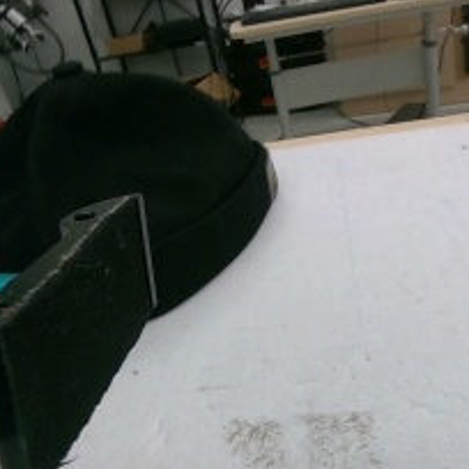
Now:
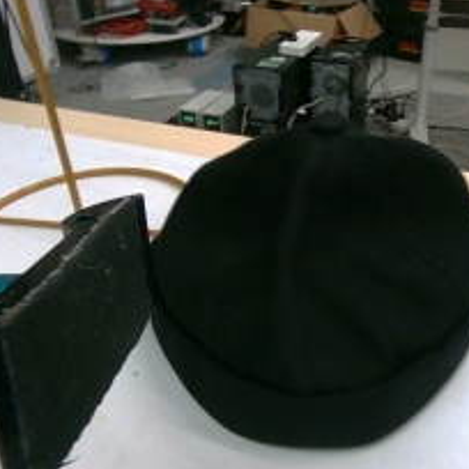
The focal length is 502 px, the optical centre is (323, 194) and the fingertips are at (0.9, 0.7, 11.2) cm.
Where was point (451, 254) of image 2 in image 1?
[213, 155]
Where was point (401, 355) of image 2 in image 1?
[167, 229]
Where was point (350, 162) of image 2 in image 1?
[92, 96]
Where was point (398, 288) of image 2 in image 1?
[164, 184]
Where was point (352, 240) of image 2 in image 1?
[116, 159]
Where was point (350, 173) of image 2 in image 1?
[94, 105]
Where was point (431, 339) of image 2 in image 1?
[196, 211]
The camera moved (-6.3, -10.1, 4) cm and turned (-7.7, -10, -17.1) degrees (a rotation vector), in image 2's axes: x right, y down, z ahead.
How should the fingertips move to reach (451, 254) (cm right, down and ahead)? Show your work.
Same point in image 1: (213, 155)
Lens distortion: small
Without the rotation = (213, 155) rotated by (7.7, 10, 17.1) degrees = (326, 70)
Disparity in y = 70 − 254 = -184 px
Pixels from centre = 70 − 194 = -124 px
Depth = (focal length × move down − pixels from centre × move ahead) ÷ disparity = (502 × (-10.1) − (-124) × 4) ÷ (-184) = (-5070.2 − (-496)) ÷ (-184) = -4574.2 ÷ (-184) = 24.9 cm
Right of the camera = (x − centre x) × depth ÷ focal length = (451 − 323) × 24.9 ÷ 502 = 6.3 cm
Down from the camera = (y − centre y) × depth ÷ focal length = (254 − 194) × 24.9 ÷ 502 = 3.0 cm
From the fingertips = (right, down, depth) − fingertips = (6.3, 3.0, 24.9) − (0.9, 0.7, 11.2) = (5.4, 2.3, 13.7) cm
Between the fingers? no
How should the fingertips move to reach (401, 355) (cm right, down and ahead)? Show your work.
Same point in image 1: (167, 229)
Lens distortion: small
Without the rotation = (167, 229) rotated by (7.7, 10, 17.1) degrees = (264, 129)
Disparity in y = 129 − 355 = -226 px
Pixels from centre = 129 − 194 = -65 px
Depth = (focal length × move down − pixels from centre × move ahead) ÷ disparity = (502 × (-10.1) − (-65) × 4) ÷ (-226) = (-5070.2 − (-260)) ÷ (-226) = -4810.2 ÷ (-226) = 21.3 cm
Right of the camera = (x − centre x) × depth ÷ focal length = (401 − 323) × 21.3 ÷ 502 = 3.3 cm
Down from the camera = (y − centre y) × depth ÷ focal length = (355 − 194) × 21.3 ÷ 502 = 6.8 cm
From the fingertips = (right, down, depth) − fingertips = (3.3, 6.8, 21.3) − (0.9, 0.7, 11.2) = (2.4, 6.1, 10.1) cm
Between the fingers? no
